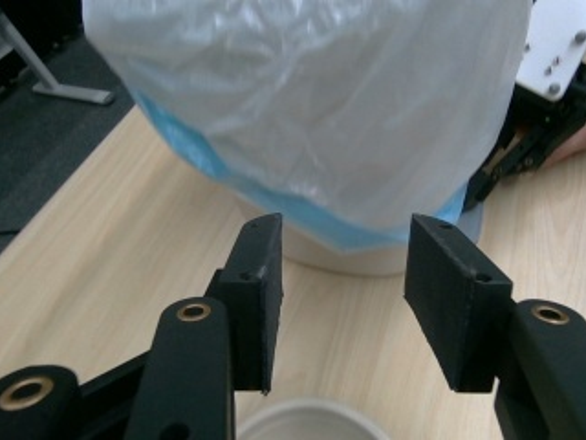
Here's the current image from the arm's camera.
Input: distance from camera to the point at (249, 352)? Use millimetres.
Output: Approx. 77 millimetres.
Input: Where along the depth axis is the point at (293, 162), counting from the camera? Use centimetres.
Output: Approx. 20 centimetres.
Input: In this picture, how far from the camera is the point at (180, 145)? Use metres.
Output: Approx. 0.23 metres.
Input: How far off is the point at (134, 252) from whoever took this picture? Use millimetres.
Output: Approx. 409 millimetres.
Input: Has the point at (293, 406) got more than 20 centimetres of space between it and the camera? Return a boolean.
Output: True
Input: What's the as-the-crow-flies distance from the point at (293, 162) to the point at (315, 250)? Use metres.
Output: Approx. 0.14 metres.
